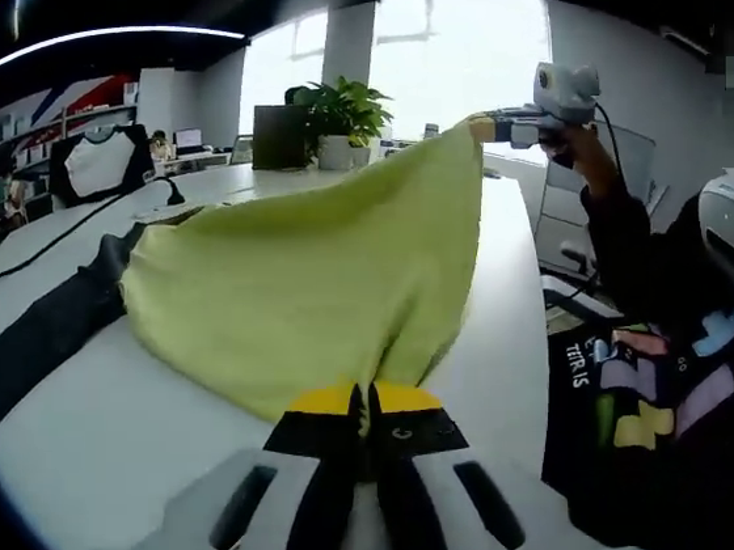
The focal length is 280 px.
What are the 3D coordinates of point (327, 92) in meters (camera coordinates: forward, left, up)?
(0.827, 0.146, 0.658)

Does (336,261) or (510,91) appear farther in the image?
(510,91)

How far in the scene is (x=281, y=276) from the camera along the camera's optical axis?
0.190 m

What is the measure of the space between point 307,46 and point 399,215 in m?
3.604

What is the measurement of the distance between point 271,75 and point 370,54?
63.98 inches

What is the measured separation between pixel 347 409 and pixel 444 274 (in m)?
0.135

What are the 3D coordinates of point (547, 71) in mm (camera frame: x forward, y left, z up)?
(196, -207, 229)

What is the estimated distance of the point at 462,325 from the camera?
176 millimetres

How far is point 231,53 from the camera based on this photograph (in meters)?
3.045

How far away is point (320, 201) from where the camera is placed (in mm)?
240

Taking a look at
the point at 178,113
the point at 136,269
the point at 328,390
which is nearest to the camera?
the point at 328,390

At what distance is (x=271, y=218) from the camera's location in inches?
9.43

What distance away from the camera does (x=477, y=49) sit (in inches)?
64.79

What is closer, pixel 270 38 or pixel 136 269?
pixel 136 269

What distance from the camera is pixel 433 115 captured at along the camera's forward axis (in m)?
2.153

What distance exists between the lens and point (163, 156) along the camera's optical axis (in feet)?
6.874

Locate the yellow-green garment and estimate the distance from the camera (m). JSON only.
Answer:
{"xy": [319, 276], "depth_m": 0.192}

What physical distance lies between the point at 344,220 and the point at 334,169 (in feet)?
2.581
